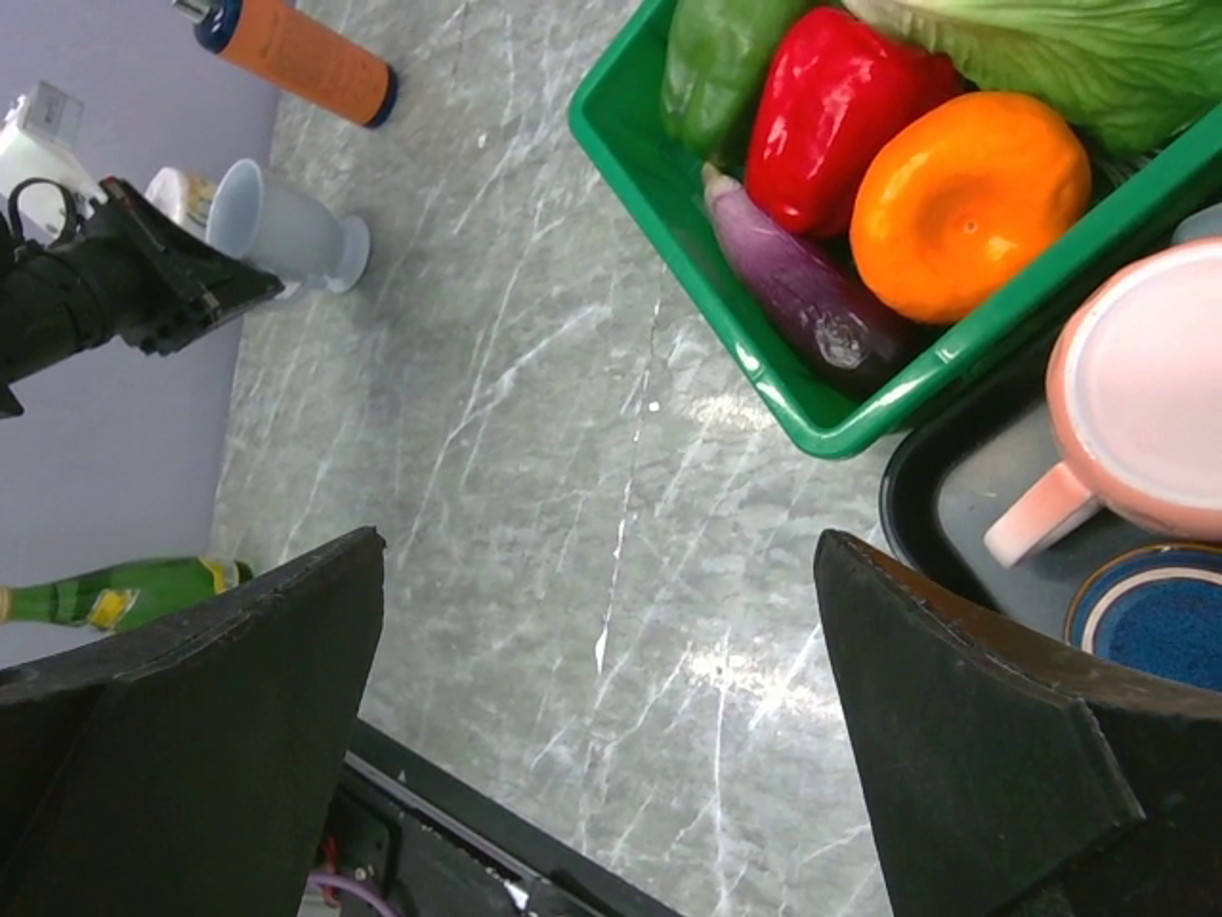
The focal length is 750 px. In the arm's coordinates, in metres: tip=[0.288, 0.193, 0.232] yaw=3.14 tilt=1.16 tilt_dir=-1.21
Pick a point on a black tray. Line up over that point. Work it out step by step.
Black tray: at (917, 516)
Going straight down, the gripper lands at: (942, 561)
Offset right in the image ≈ -0.005 m
Offset up in the image ≈ 0.018 m
Image right, in the arm's axes = (cos(yaw), sin(yaw)) = (cos(3.14), sin(3.14)) = (-1.000, 0.002)
Image up, in the arm's axes = (-sin(yaw), cos(yaw)) = (-0.002, -1.000)
Move = offset right × image right + offset up × image up = -0.005 × (-1.000, 0.002) + 0.018 × (-0.002, -1.000) = (0.005, -0.018) m
Target = tip + move = (0.288, 0.193) + (0.005, -0.018) = (0.293, 0.175) m
Length of the move = √(0.005² + (-0.018)²) = 0.019 m
Lined up already (within 0.02 m)? 0.019 < 0.02, so yes
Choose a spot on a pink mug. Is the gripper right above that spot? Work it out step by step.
Pink mug: at (1144, 404)
Going straight down, the gripper lands at: (942, 561)
Offset right in the image ≈ 0.084 m
Offset up in the image ≈ 0.041 m
Image right, in the arm's axes = (cos(yaw), sin(yaw)) = (cos(3.14), sin(3.14)) = (-1.000, 0.002)
Image up, in the arm's axes = (-sin(yaw), cos(yaw)) = (-0.002, -1.000)
Move = offset right × image right + offset up × image up = 0.084 × (-1.000, 0.002) + 0.041 × (-0.002, -1.000) = (-0.084, -0.041) m
Target = tip + move = (0.288, 0.193) + (-0.084, -0.041) = (0.204, 0.152) m
Length of the move = √((-0.084)² + (-0.041)²) = 0.093 m
Lined up (within 0.02 m)? 0.093 ≥ 0.02, so no
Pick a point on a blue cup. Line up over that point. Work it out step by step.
Blue cup: at (1156, 612)
Going straight down, the gripper lands at: (942, 561)
Offset right in the image ≈ 0.080 m
Offset up in the image ≈ -0.016 m
Image right, in the arm's axes = (cos(yaw), sin(yaw)) = (cos(3.14), sin(3.14)) = (-1.000, 0.002)
Image up, in the arm's axes = (-sin(yaw), cos(yaw)) = (-0.002, -1.000)
Move = offset right × image right + offset up × image up = 0.080 × (-1.000, 0.002) + (-0.016) × (-0.002, -1.000) = (-0.080, 0.016) m
Target = tip + move = (0.288, 0.193) + (-0.080, 0.016) = (0.208, 0.209) m
Length of the move = √((-0.080)² + 0.016²) = 0.082 m
Lined up already (within 0.02 m)? 0.082 ≥ 0.02, so no
